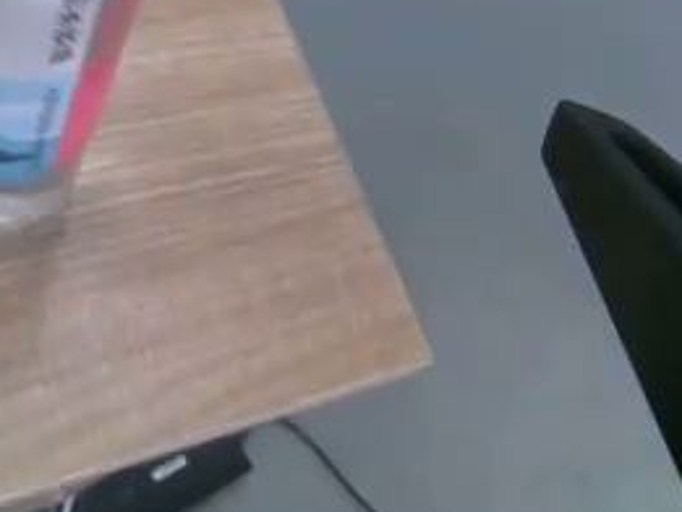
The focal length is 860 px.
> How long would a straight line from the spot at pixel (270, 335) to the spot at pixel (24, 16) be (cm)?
About 13.8 cm.
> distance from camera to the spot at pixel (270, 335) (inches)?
I'd estimate 10.3 in.
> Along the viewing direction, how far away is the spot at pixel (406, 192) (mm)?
1224 mm from the camera.
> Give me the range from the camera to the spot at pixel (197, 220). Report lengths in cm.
Depth: 26.1 cm.
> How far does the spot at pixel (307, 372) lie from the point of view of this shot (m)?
The spot at pixel (307, 372) sits about 0.263 m away.
